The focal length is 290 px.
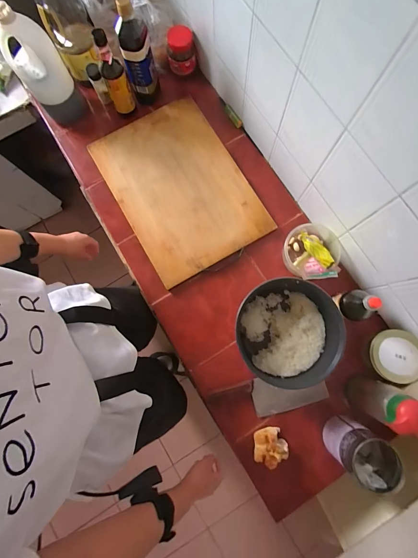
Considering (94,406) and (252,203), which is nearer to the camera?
(94,406)

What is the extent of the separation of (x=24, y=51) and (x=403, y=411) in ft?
3.750

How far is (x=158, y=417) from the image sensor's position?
2.179 feet

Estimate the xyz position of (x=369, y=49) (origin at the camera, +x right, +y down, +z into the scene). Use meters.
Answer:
(0.257, -0.367, 0.444)

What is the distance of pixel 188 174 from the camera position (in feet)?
2.667

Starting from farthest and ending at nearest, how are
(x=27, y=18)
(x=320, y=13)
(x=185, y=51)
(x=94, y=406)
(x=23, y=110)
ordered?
(x=23, y=110) > (x=185, y=51) > (x=27, y=18) > (x=320, y=13) > (x=94, y=406)

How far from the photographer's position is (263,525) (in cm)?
121.3

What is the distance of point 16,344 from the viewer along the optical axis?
0.281 meters

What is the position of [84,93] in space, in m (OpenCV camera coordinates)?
(-0.390, -0.583, 0.884)

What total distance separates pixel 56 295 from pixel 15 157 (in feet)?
3.754

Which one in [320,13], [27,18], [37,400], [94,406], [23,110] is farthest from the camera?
[23,110]

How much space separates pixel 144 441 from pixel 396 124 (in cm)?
76.9

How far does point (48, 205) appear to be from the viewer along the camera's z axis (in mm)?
1384

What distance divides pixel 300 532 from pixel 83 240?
1352 millimetres

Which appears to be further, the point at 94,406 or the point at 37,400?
the point at 94,406

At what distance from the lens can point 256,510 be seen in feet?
4.028

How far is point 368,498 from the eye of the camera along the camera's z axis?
783 mm

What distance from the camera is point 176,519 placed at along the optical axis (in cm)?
49.3

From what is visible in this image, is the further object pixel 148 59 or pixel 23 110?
pixel 23 110

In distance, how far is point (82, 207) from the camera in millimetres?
1450

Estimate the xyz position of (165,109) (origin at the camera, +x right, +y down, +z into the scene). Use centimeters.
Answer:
(-12.7, -49.9, 83.1)

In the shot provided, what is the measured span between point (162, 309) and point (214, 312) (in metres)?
0.135

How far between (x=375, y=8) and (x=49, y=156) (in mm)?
1327
